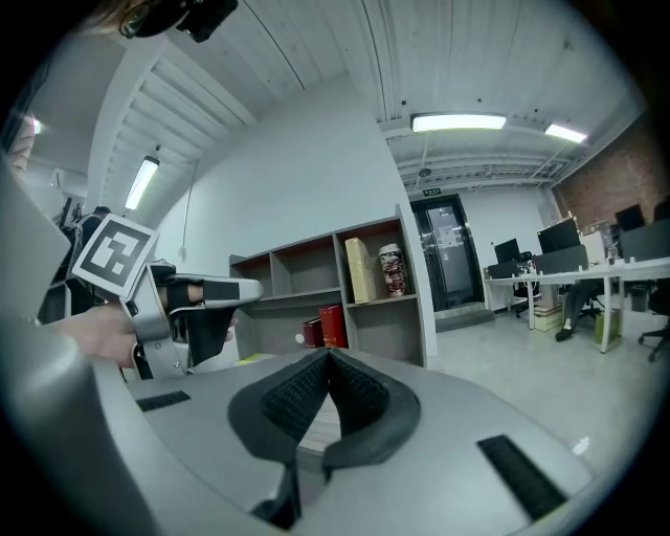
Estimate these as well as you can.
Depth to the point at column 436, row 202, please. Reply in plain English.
The point at column 436, row 202 is at a depth of 277.8 cm.
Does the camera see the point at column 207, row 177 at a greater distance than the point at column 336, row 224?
Yes.
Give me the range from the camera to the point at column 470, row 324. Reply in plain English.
The point at column 470, row 324 is at a depth of 224.2 cm.
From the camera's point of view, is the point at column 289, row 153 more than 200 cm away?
No.
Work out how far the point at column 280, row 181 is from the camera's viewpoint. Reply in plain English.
Relative to the camera, the point at column 280, row 181 sits at a depth of 88.0 cm.
